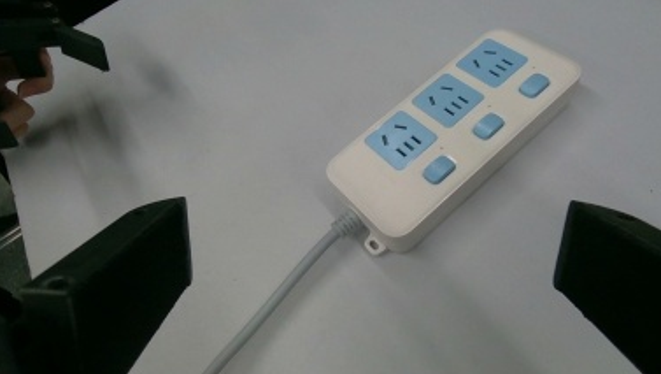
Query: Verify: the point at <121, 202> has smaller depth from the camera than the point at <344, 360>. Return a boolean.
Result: false
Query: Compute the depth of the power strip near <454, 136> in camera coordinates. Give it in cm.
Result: 23.2 centimeters
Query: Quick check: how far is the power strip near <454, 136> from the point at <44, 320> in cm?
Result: 21.7 centimeters
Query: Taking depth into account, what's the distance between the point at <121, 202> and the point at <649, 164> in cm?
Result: 37.1 centimeters
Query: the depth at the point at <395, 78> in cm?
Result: 30.2 centimeters
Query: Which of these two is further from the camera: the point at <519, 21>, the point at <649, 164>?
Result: the point at <519, 21>
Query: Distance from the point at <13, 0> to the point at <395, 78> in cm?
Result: 30.3 centimeters
